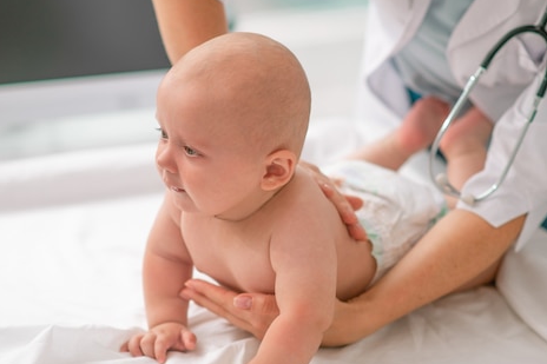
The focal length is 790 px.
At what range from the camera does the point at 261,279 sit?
115 centimetres

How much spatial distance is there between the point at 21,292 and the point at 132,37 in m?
0.92

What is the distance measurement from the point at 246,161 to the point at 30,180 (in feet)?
2.82

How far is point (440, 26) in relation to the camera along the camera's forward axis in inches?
61.3

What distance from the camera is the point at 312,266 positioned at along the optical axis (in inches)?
42.9

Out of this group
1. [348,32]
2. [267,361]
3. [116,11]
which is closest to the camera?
[267,361]

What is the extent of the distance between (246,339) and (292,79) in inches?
16.2

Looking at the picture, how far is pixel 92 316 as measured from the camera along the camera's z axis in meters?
1.29

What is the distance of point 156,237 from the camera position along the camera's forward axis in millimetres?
1252

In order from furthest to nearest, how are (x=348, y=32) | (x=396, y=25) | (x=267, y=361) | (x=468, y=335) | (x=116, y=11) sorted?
(x=348, y=32), (x=116, y=11), (x=396, y=25), (x=468, y=335), (x=267, y=361)

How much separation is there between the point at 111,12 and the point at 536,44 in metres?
1.10

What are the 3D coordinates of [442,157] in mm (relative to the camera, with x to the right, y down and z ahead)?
(399, -58, 1867)

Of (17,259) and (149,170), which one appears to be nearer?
(17,259)

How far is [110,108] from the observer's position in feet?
7.08

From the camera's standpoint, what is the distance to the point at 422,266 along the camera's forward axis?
1279mm

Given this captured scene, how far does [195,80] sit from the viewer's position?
1.01 meters

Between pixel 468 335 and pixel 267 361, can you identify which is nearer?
pixel 267 361

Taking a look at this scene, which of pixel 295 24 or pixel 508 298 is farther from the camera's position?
pixel 295 24

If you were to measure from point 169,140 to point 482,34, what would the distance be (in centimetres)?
68

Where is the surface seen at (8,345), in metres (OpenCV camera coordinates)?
(-0.39, 0.24, 1.18)

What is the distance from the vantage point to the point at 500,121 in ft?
4.57

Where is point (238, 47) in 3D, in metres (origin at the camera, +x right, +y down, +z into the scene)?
(-0.04, -0.17, 1.01)

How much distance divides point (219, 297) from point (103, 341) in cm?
19
